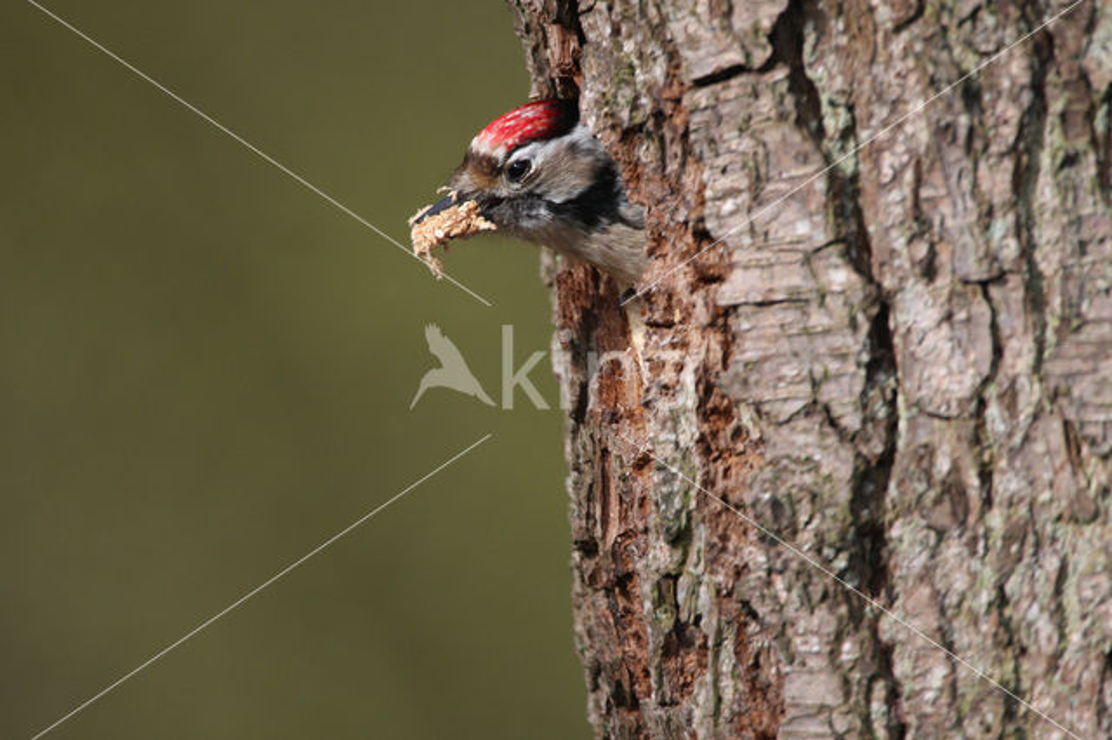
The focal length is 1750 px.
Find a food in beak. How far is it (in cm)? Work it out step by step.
Location: (445, 228)
Edge pixels: (414, 251), (476, 204)
Size in the image = sqrt((476 - 414)^2 + (251 - 204)^2) = 78 px
Physical size: about 1.4 cm
Depth = focal length * physical size / size in the image = 1750 * 1.4 / 78 = 31.4 cm
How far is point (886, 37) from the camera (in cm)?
22.8
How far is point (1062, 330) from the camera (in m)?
0.224
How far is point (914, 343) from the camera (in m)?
0.230
